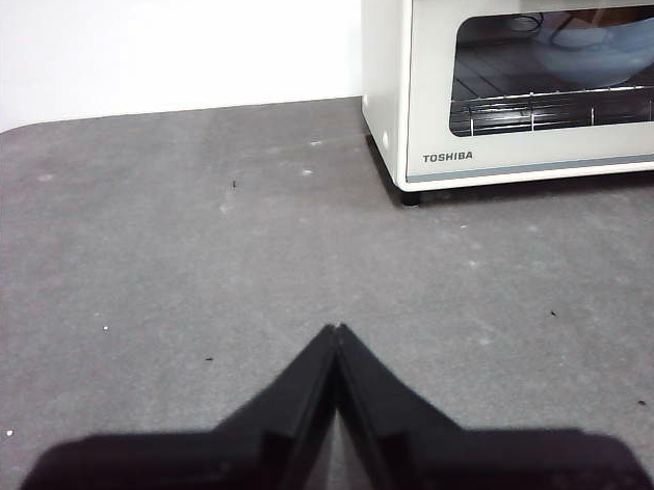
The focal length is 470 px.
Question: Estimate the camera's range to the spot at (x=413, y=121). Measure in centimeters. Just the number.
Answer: 35.9

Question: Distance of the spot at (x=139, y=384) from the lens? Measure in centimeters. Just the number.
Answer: 26.9

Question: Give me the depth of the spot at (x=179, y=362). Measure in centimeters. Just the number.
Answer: 28.2

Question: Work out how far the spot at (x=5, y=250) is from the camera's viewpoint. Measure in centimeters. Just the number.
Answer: 39.7

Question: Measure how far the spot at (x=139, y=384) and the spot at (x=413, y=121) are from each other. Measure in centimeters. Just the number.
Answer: 25.9

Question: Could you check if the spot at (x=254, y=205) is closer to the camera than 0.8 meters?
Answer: yes

